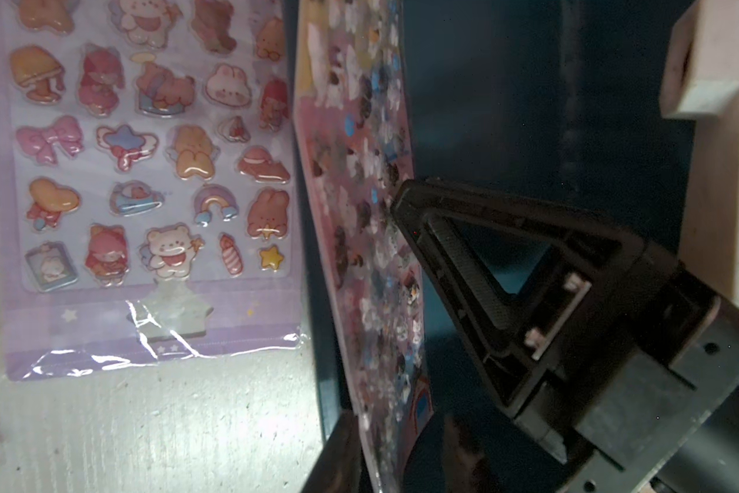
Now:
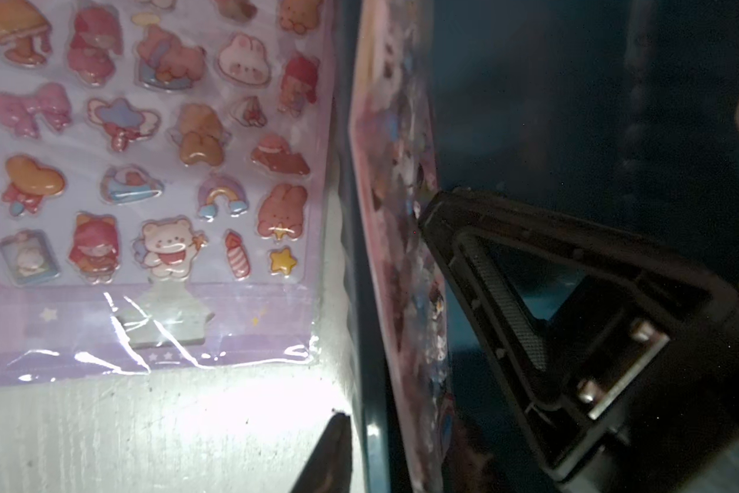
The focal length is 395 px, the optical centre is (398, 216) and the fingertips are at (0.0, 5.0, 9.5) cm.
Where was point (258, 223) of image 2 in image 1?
[247, 225]
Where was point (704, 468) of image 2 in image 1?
[611, 381]
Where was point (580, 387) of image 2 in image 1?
[526, 335]
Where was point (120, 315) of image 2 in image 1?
[130, 313]
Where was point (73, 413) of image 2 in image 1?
[92, 404]
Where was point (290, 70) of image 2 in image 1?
[267, 92]
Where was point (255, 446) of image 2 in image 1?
[256, 429]
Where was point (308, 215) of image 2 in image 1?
[291, 215]
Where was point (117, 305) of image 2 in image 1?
[127, 304]
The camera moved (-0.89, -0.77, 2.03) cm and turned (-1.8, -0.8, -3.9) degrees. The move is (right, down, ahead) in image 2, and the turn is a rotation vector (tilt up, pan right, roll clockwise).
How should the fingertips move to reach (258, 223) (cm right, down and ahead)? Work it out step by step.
Match in image 1: (247, 225)
Lens distortion: small
With the camera's turn undone = (247, 225) rotated by (1.8, 0.8, 3.9) degrees = (253, 203)
Shift in y = 203 - 223 = -20 px
Pixels from centre = 203 - 216 = -13 px
Depth = (focal length * move down - pixels from centre * move ahead) / shift = (395 * (-0.77) - (-13) * 2.03) / (-20) = (-304.15 - (-26.39)) / (-20) = -277.76 / (-20) = 13.9 cm
Right of the camera = (x - centre x) * depth / focal length = (258 - 398) * 13.9 / 395 = -4.9 cm
Down from the camera = (y - centre y) * depth / focal length = (223 - 216) * 13.9 / 395 = 0.2 cm
From the fingertips = (right, down, depth) - fingertips = (-4.9, 0.2, 13.9) - (0.0, 5.0, 9.5) = (-4.9, -4.8, 4.4) cm
Would closing now pinch that exact spot? no
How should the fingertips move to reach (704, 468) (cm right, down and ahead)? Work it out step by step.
Match in image 1: (611, 381)
Lens distortion: small
With the camera's turn undone = (611, 381) rotated by (1.8, 0.8, 3.9) degrees = (604, 382)
Shift in x = 604 - 704 = -100 px
Pixels from centre = 604 - 398 = 206 px
Depth = (focal length * move right - pixels from centre * move ahead) / shift = (395 * (-0.89) - 206 * 2.03) / (-100) = (-351.55 - 418.18) / (-100) = -769.73 / (-100) = 7.7 cm
Right of the camera: about 6.0 cm
Down from the camera: about 4.6 cm
From the fingertips = (right, down, depth) - fingertips = (6.0, 4.6, 7.7) - (0.0, 5.0, 9.5) = (6.0, -0.4, -1.8) cm
Would closing now pinch that exact spot? no
